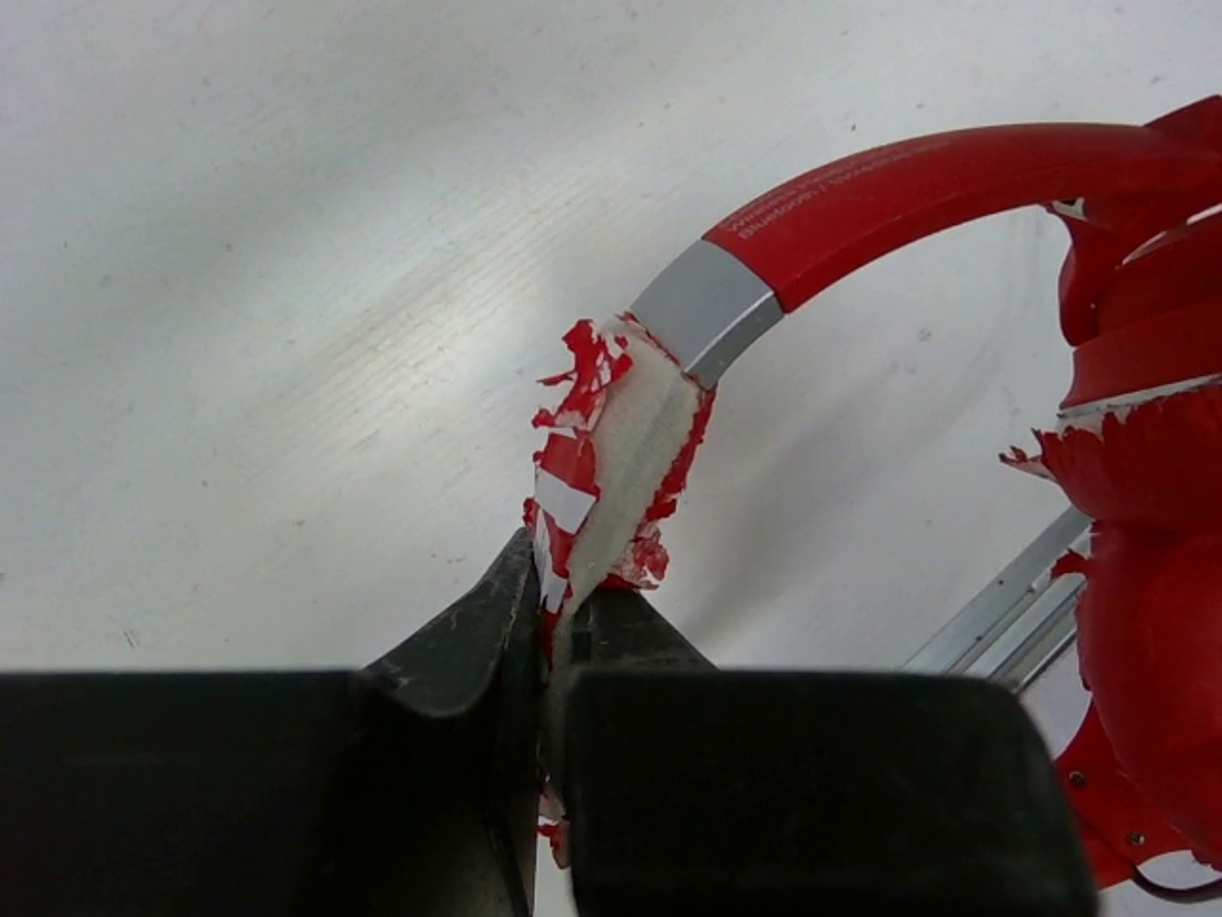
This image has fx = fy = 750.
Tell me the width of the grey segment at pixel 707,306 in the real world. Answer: About 14 mm across.
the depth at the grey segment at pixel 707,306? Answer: 94 mm, roughly.
